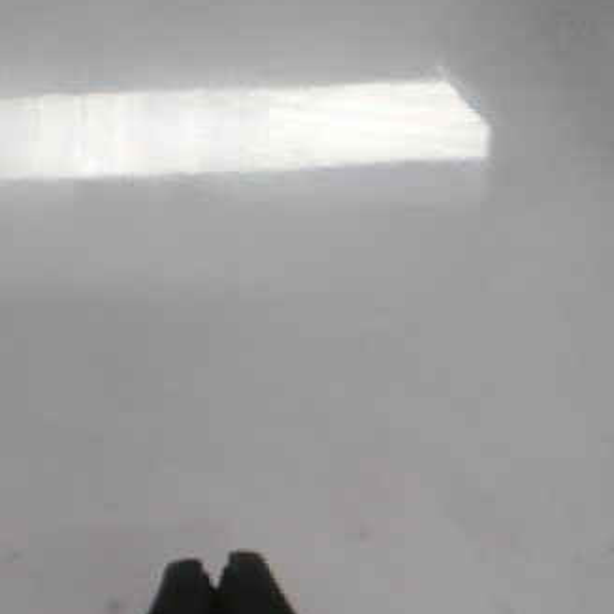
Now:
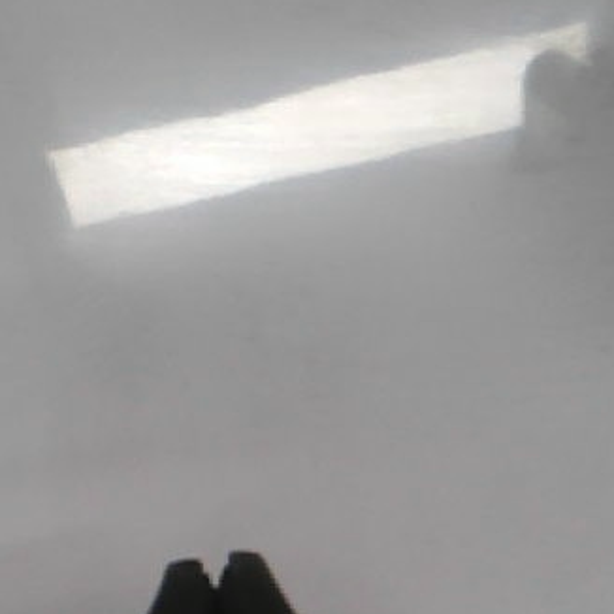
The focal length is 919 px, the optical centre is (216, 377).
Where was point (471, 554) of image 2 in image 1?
[342, 304]
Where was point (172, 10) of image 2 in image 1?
out of view
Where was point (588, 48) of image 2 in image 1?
out of view
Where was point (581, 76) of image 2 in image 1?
out of view
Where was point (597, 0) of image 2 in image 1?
out of view
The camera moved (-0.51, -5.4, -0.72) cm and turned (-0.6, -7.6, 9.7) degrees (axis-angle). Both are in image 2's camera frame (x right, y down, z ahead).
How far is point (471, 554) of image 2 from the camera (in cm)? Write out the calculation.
In image 1: (342, 304)
Lens distortion: small
With the camera's turn undone = (342, 304) rotated by (0.6, 7.6, -9.7) degrees = (453, 261)
Disparity in y = 261 - 554 = -293 px
Pixels from centre = 261 - 377 = -116 px
Depth = (focal length * move down - pixels from centre * move ahead) / disparity = (919 * (-5.4) - (-116) * (-0.72)) / (-293) = (-4962.6 - 83.52) / (-293) = -5046.12 / (-293) = 17.2 cm
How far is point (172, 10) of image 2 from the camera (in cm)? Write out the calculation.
In image 1: out of view, so can't triangulate
Depth by eye ~ 19.3 cm
